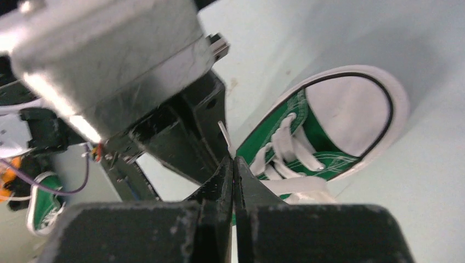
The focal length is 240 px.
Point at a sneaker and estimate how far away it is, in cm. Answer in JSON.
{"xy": [333, 123], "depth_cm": 18.5}
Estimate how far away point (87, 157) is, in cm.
57.9
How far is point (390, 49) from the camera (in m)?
0.19
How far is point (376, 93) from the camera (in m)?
0.17
